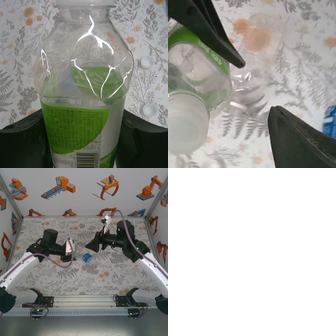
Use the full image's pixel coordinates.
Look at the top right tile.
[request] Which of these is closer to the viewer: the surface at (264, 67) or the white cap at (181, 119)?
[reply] The white cap at (181, 119).
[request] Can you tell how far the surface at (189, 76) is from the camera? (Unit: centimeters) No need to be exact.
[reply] Close to 21 cm.
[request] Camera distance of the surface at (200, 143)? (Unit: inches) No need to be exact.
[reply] 7 in, roughly.
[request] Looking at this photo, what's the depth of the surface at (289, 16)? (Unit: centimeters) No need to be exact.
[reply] Estimated at 53 cm.
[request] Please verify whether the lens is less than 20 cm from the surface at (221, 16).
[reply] Nope
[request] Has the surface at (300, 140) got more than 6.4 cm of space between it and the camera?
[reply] Yep
